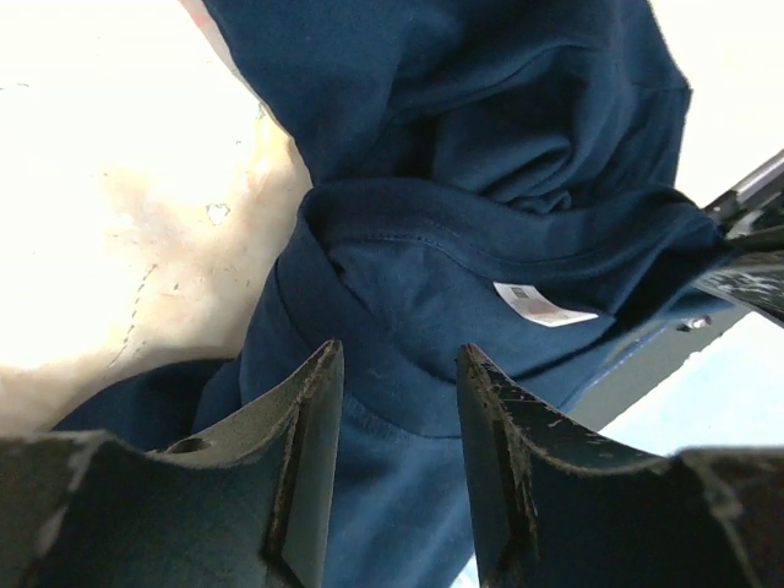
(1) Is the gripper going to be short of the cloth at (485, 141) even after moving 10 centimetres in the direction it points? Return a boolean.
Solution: False
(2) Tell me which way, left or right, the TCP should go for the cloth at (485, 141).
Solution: Right.
